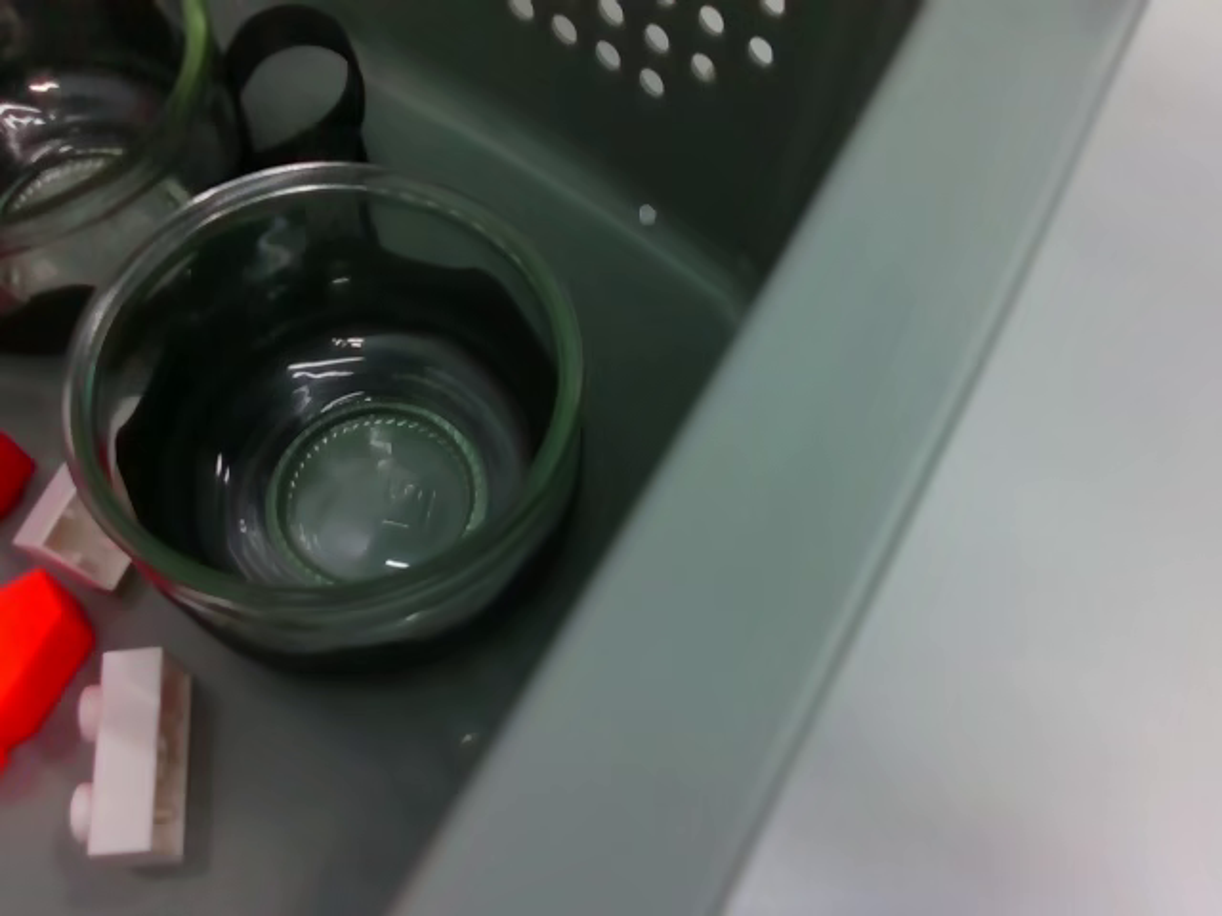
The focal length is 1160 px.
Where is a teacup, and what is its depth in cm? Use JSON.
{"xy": [327, 409], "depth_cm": 21.3}
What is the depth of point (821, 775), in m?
0.198
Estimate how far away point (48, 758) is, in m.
0.194
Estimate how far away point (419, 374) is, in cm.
21.3
